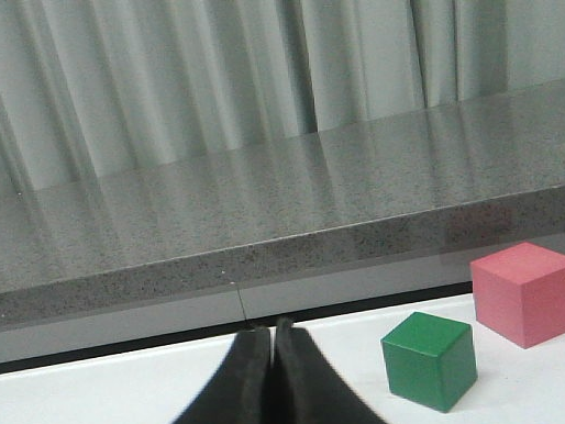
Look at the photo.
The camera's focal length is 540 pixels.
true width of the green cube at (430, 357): 7.4 cm
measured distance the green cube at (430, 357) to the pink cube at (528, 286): 11.1 cm
